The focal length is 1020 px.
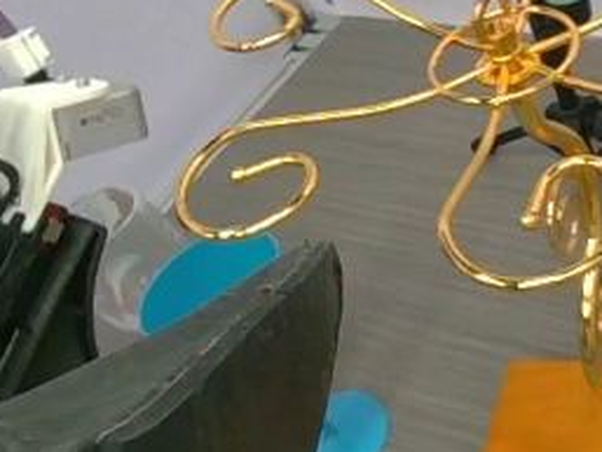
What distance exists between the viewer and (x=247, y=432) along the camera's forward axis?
11.6cm

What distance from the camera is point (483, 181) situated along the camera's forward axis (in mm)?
799

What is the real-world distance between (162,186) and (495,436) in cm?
50.3

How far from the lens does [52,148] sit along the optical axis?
45.5 cm

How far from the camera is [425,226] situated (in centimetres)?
79.2

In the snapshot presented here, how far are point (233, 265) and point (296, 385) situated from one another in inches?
19.29

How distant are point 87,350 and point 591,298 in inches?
8.70

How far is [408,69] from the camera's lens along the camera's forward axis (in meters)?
0.95

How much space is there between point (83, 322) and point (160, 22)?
1.940 ft

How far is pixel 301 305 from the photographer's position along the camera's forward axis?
13.6 cm

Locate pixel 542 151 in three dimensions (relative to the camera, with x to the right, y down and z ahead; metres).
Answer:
(0.191, -0.059, 0.793)

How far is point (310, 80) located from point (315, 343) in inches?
34.58

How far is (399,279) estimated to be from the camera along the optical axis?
764 mm

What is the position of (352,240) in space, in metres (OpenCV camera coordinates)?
(0.043, 0.011, 0.817)

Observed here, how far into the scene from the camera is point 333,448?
0.68m

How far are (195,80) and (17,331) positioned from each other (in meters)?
0.63

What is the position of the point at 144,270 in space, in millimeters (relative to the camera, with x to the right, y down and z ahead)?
(-89, 26, 656)

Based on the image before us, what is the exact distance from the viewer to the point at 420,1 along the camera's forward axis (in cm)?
99.7
